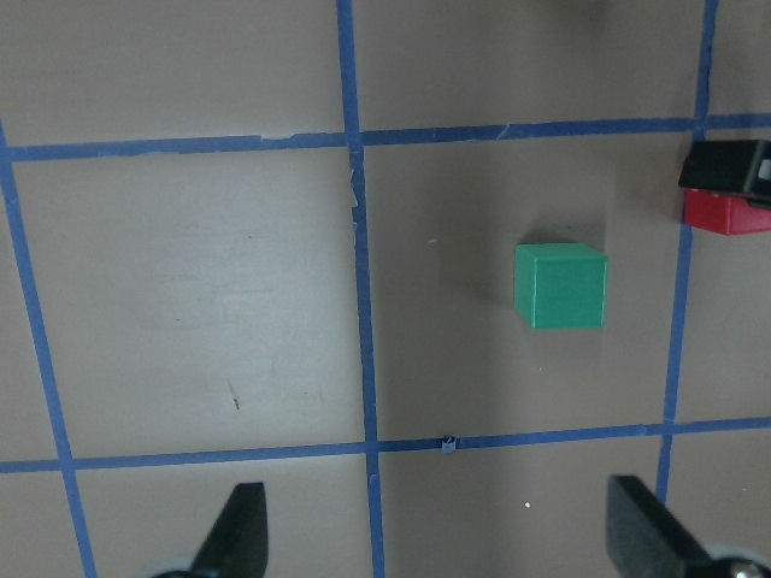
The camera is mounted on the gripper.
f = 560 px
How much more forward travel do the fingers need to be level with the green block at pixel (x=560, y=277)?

21.8 cm

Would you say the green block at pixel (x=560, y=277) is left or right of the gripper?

right

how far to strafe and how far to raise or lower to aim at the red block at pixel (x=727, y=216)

20.7 cm right and 8.4 cm up

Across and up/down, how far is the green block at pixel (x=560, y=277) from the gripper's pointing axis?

10.3 cm right and 4.4 cm up

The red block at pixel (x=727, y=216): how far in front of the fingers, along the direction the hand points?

20.9 cm

